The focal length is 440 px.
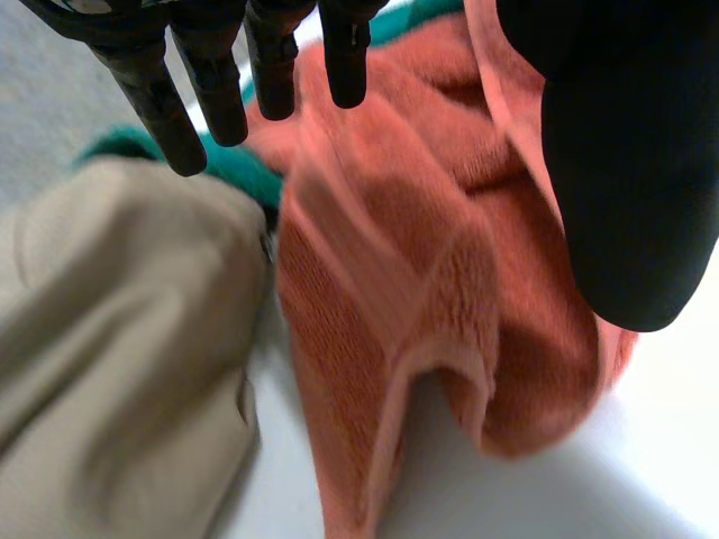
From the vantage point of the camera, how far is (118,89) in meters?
0.633

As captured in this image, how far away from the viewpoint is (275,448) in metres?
0.263

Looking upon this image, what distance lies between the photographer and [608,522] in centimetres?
20.6

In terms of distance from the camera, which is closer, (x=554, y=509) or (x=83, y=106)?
(x=554, y=509)

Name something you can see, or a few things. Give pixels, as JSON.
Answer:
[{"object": "orange towel", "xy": [449, 270]}, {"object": "beige garment", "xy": [112, 358]}]

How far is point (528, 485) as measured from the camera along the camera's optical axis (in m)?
0.222

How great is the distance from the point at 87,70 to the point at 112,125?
0.251 ft

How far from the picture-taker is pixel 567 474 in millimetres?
221

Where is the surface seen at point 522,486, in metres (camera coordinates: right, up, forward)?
(0.082, -0.108, 0.222)

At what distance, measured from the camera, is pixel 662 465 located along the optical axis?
8.42 inches

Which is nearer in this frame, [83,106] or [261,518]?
[261,518]

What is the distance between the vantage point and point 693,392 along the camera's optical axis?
0.228 meters

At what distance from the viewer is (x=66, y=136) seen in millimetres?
625

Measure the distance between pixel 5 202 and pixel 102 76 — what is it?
225 mm

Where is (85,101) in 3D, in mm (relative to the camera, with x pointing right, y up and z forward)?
(-389, 244, 620)

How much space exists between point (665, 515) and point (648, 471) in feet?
0.063

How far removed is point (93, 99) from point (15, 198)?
180mm
